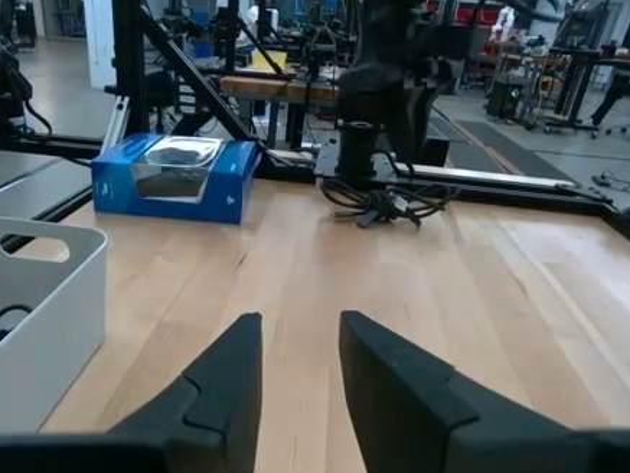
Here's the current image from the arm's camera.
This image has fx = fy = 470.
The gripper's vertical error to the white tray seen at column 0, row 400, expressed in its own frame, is 91 mm down.
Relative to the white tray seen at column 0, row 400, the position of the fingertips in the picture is higher.
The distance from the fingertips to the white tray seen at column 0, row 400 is 192 mm.
